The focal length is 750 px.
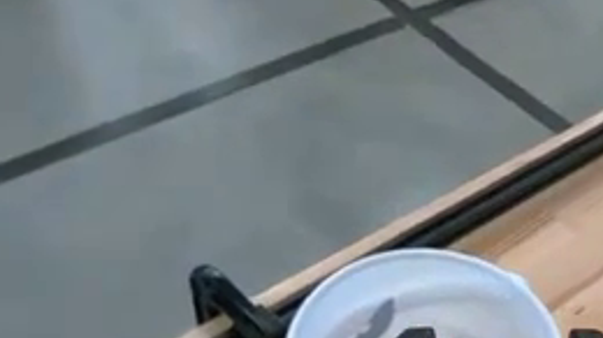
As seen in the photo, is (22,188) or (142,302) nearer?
(142,302)

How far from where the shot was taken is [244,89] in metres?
2.22

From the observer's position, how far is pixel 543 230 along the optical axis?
59.3cm

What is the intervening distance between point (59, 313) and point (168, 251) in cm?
25.9

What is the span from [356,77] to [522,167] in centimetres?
164.0

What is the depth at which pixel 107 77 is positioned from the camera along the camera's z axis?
226.6cm

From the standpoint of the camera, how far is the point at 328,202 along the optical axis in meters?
1.86

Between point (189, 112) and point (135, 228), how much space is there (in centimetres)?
44.0

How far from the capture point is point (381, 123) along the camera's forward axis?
6.854ft

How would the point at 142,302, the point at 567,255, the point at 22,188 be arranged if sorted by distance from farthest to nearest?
the point at 22,188
the point at 142,302
the point at 567,255

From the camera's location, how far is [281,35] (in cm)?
241.6

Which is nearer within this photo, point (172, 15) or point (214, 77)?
point (214, 77)

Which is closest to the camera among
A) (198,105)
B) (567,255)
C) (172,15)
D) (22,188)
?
(567,255)

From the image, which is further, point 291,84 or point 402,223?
point 291,84

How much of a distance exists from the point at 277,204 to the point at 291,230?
9.6 cm

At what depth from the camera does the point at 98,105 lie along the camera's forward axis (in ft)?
7.13

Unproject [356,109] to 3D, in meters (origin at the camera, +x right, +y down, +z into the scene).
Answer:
(0.159, -0.164, 2.136)

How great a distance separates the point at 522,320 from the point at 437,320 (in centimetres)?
6.3

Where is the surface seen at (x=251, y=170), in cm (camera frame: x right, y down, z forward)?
(-11.7, 0.6, 195.5)

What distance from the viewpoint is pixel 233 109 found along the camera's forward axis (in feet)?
7.04

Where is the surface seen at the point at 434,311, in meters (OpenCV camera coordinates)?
(0.082, 0.088, 0.453)

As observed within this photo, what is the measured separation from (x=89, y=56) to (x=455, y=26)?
1.12 m

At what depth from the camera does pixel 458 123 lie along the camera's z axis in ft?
6.83
